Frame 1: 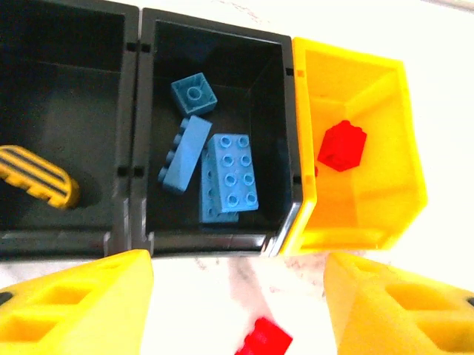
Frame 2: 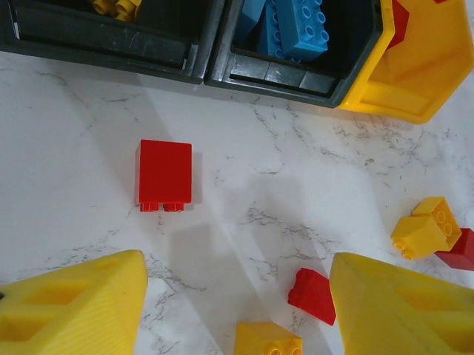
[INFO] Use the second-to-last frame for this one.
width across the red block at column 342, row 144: 0.042 m
